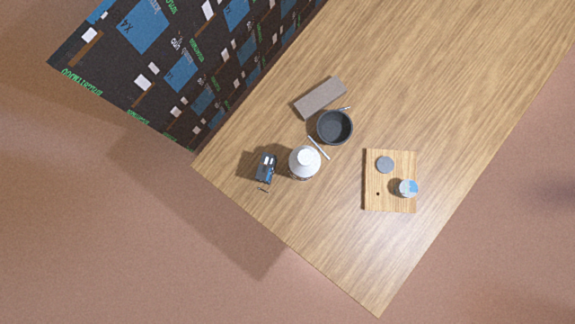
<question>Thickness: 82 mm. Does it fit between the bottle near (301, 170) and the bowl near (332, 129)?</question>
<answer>no</answer>
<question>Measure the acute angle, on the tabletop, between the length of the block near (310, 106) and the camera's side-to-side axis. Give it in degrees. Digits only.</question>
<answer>35</answer>
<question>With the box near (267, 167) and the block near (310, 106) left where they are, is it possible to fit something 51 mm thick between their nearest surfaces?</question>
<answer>yes</answer>
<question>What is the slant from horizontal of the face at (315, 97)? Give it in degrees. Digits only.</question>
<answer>0</answer>
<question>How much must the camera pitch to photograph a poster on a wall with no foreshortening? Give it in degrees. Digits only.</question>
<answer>82</answer>
